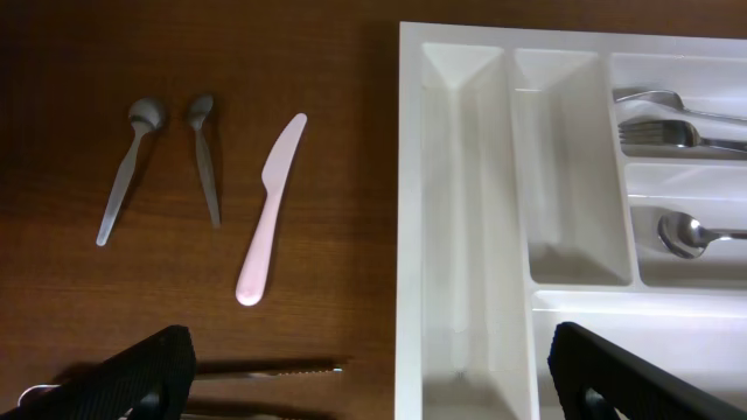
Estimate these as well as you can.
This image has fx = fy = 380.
[request] Suppose the picture is shown in a mirror. Does the pale pink plastic knife @ <252, 278> then appear on the right?
[reply] Yes.
[request] Would the large shiny steel spoon @ <146, 110> have a smaller row number than the pale pink plastic knife @ <252, 278> in an image array where row 0 is the top?
[reply] Yes.
[request] The large shiny steel spoon @ <146, 110> would fall on which page of a book spread, right or left, if the image is printed as-is?
[reply] Left.
[request] Suppose the large shiny steel spoon @ <146, 110> stays put and the gripper edges right from the camera's view. Does the gap between them shrink?
[reply] No.
